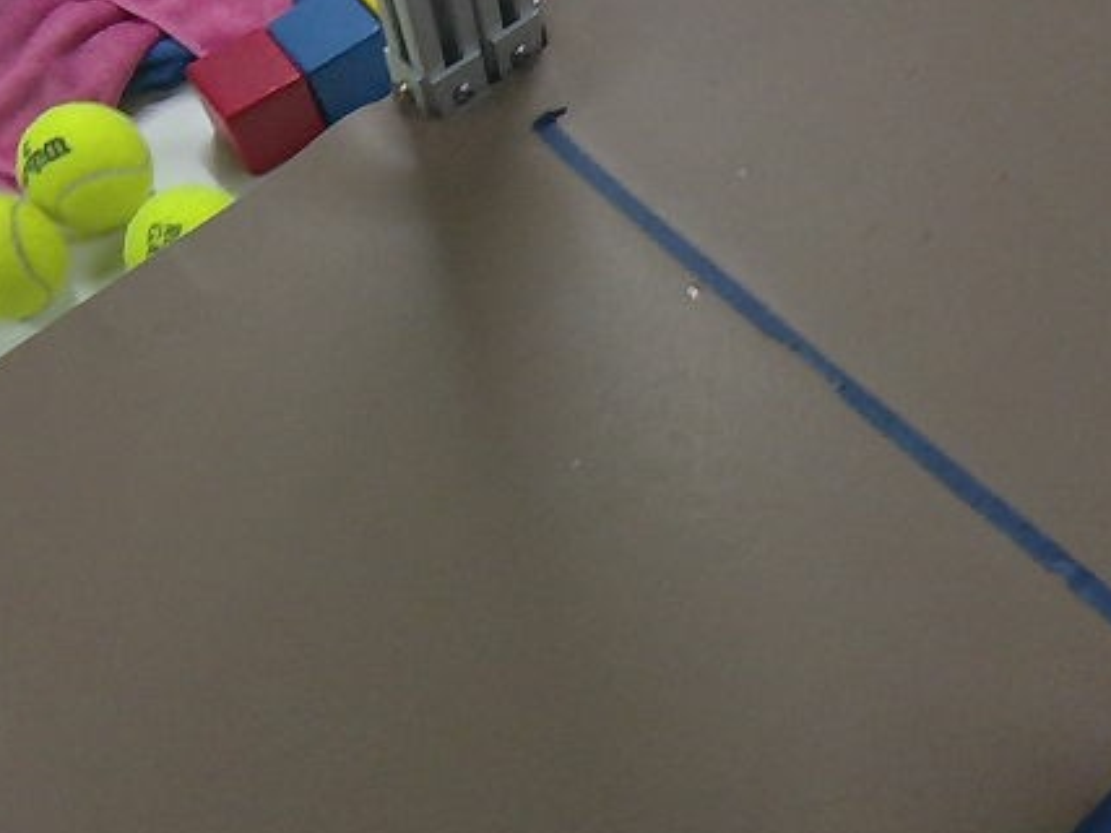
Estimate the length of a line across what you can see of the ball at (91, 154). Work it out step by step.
Actual size ≈ 6.4 cm
Edge pixels: (49, 211), (123, 113)
Size in the image = sqrt((123 - 49)^2 + (211 - 113)^2) = 123 px
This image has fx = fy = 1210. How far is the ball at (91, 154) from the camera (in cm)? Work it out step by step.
Distance = focal length * actual size / size in the image = 1210 * 6.4 / 123 = 63.0 cm
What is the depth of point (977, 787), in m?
0.381
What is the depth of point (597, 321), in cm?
47.9
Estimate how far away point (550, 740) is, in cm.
40.1
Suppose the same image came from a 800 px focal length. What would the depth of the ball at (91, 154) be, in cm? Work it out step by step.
Distance = focal length * actual size / size in the image = 800 * 6.4 / 123 = 41.6 cm
